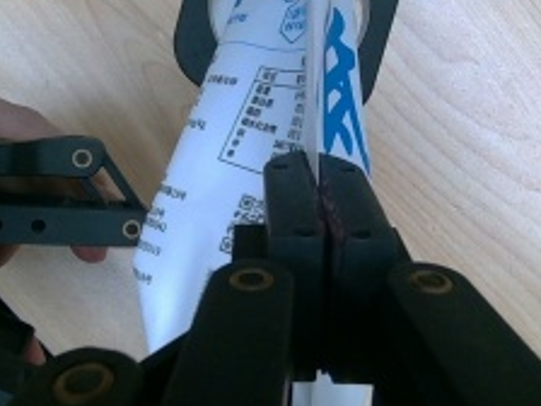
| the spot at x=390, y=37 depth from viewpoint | 26 centimeters |
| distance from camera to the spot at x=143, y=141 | 27 centimeters |
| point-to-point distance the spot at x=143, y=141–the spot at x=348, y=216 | 20 centimeters |
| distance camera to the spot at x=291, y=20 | 14 centimeters |
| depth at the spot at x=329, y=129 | 13 centimeters |
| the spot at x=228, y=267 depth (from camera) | 8 centimeters |
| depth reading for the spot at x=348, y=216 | 9 centimeters |
